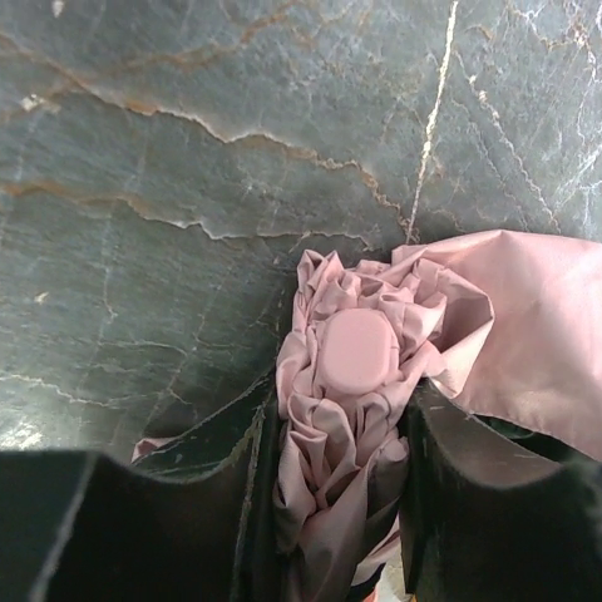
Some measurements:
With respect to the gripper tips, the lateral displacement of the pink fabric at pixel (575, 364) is 2.3 inches right.
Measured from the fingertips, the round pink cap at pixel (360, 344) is 1.6 inches away.
